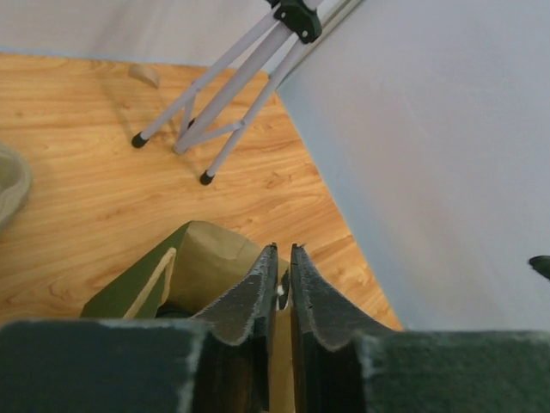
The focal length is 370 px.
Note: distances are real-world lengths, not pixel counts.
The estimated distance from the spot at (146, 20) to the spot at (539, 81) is 65.5 centimetres.
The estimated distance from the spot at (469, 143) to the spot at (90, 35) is 67.8 centimetres.
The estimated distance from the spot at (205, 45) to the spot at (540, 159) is 64.6 centimetres.
